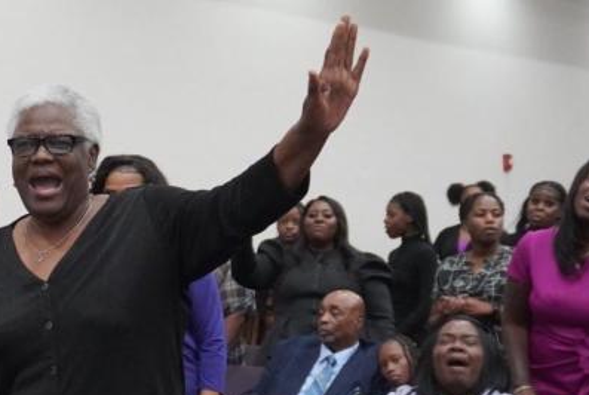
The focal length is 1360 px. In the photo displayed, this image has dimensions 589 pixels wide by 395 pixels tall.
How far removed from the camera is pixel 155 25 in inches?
324

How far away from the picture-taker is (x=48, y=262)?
2.27 metres

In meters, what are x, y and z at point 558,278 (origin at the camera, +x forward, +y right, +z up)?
(4.14, 0.78, -0.24)

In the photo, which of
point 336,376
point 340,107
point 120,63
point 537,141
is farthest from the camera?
point 537,141

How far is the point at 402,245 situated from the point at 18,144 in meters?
4.81

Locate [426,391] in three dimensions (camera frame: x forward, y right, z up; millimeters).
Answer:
(3800, 364, -536)

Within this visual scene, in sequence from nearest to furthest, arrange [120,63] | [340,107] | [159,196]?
[340,107]
[159,196]
[120,63]

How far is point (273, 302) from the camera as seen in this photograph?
616cm

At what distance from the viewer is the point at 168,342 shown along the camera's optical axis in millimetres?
2251

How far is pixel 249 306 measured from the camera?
627 cm

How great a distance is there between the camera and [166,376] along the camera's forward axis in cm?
225

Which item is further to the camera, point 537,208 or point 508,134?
point 508,134

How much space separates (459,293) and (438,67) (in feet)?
17.9

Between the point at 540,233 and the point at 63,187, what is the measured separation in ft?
7.63

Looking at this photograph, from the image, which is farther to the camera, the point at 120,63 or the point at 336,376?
the point at 120,63

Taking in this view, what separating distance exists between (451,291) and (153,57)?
132 inches

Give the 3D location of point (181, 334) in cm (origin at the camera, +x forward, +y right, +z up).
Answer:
(232, -19, -23)

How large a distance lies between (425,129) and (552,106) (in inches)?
79.5

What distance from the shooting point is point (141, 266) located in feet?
7.22

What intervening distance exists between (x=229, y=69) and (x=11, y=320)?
6628mm

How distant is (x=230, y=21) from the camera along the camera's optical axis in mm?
8799

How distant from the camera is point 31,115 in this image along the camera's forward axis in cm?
223
